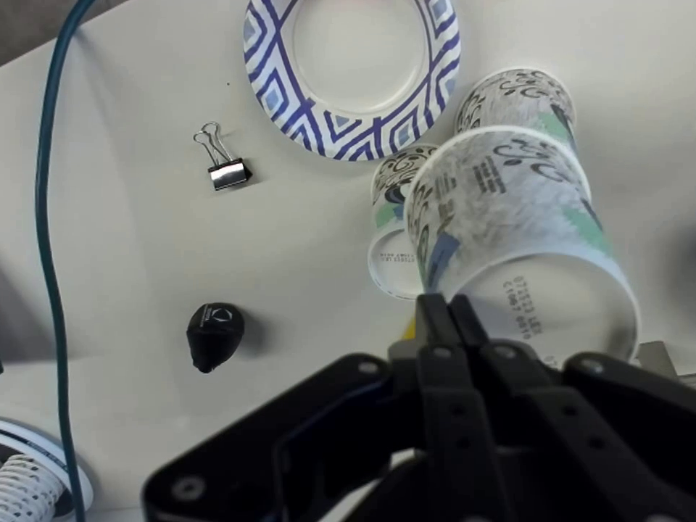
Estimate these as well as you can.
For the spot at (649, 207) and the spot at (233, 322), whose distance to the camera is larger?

The spot at (233, 322).

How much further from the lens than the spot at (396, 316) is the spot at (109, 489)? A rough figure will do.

About 11in.

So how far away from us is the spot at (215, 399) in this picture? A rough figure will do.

About 26in.

